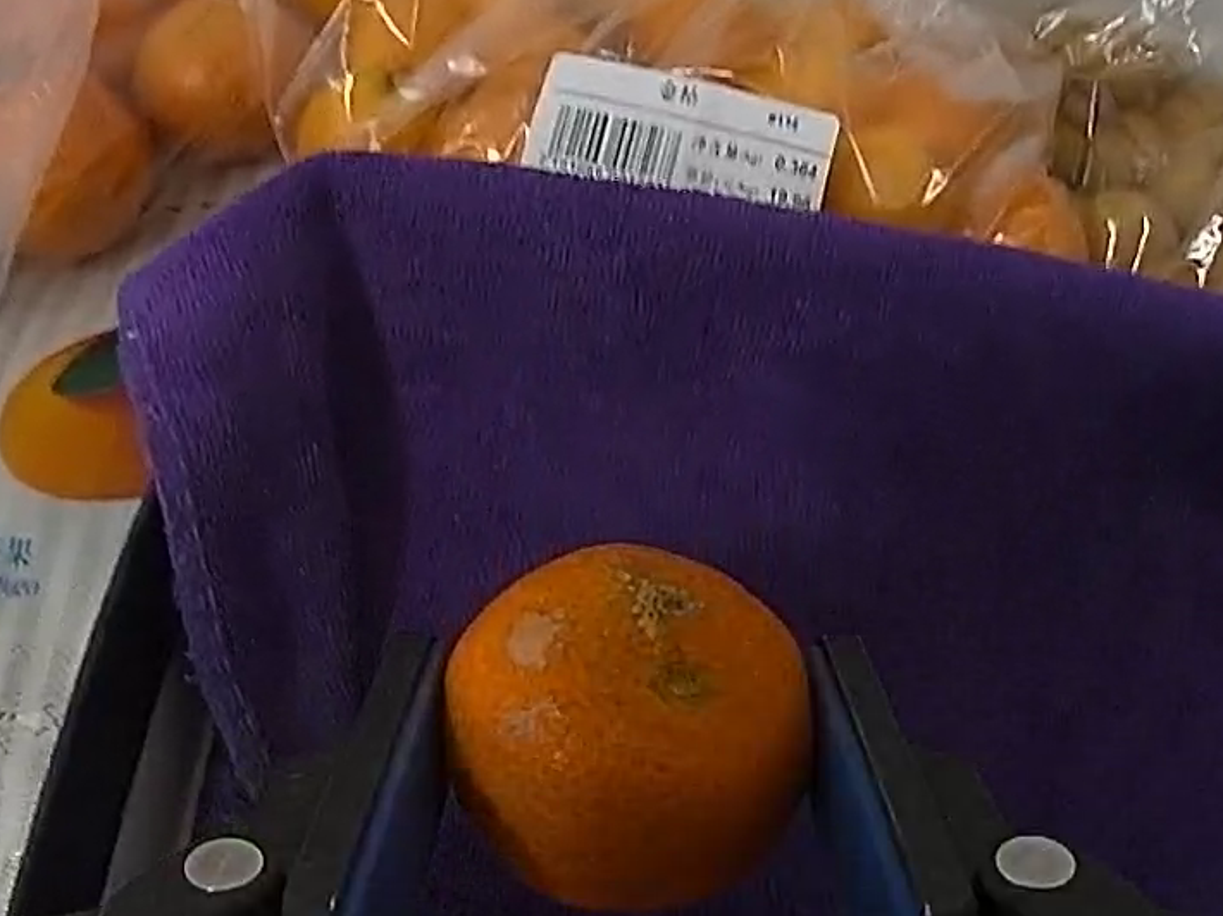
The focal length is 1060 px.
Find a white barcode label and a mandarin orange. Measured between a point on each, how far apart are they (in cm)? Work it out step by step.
White barcode label: pixel (688, 142), depth: about 18.9 cm
Mandarin orange: pixel (627, 724), depth: about 9.7 cm
Difference across the image: about 7.8 cm
Depth difference = 18.9 - 9.7 = 9.2 cm
Total distance = sqrt(difference across the image^2 + depth difference^2) = sqrt(7.8^2 + 9.2^2) = 12.1 cm
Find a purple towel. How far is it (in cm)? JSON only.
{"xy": [989, 508], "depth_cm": 17.5}
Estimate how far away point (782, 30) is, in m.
0.202
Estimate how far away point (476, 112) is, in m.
0.194
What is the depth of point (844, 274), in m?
0.169
